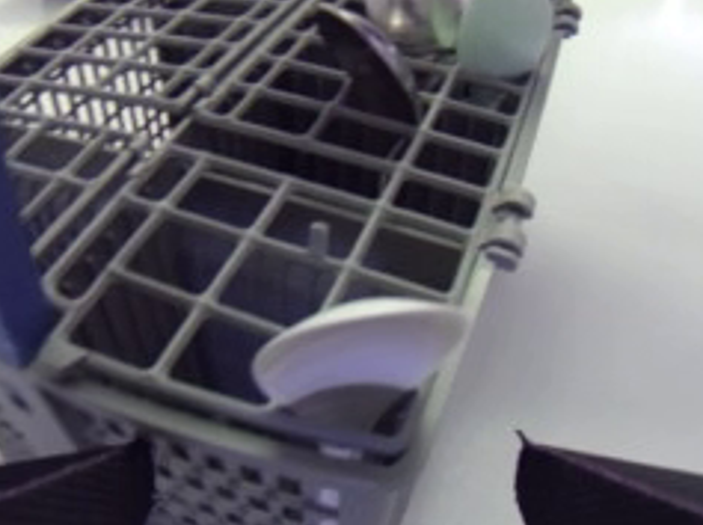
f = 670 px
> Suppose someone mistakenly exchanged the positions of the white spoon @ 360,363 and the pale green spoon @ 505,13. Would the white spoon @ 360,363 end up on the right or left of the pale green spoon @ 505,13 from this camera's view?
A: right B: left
A
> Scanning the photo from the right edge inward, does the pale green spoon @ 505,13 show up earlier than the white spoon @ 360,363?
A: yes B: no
A
